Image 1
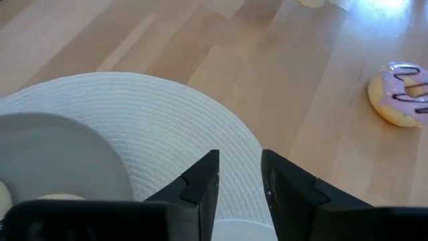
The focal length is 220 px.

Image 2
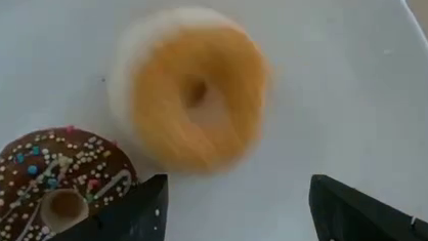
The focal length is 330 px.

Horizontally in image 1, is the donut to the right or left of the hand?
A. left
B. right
B
